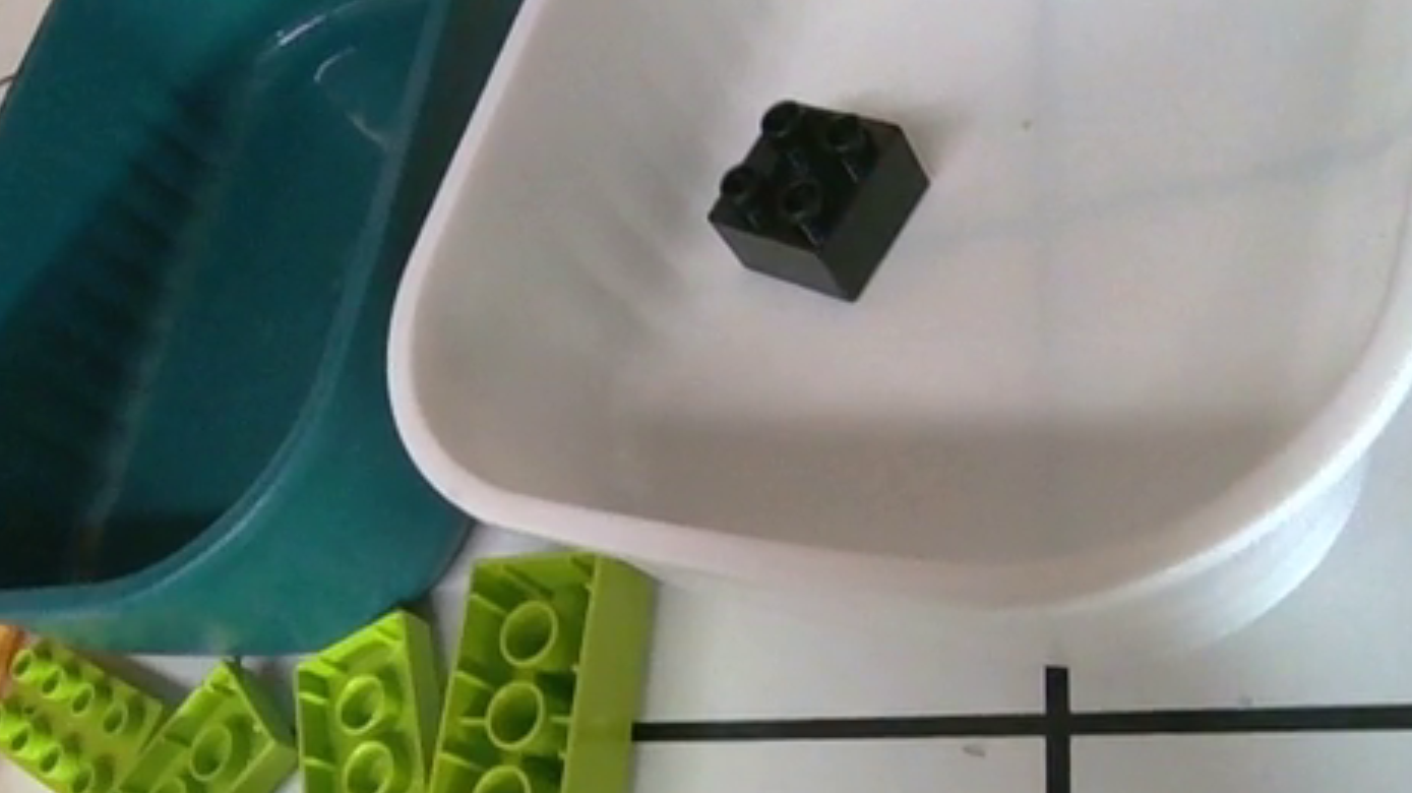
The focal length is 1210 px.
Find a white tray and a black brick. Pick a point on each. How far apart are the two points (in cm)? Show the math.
White tray: pixel (1215, 382), depth ≈ 20.4 cm
Black brick: pixel (818, 196), depth ≈ 23.4 cm
Difference in the image plane ≈ 7.5 cm
Depth difference = 23.4 - 20.4 = 3.0 cm
Total distance = sqrt(difference in the image plane^2 + depth difference^2) = sqrt(7.5^2 + 3.0^2) = 8.1 cm
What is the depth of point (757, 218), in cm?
24.5
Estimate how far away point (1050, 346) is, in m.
0.222
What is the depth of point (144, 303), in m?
0.363
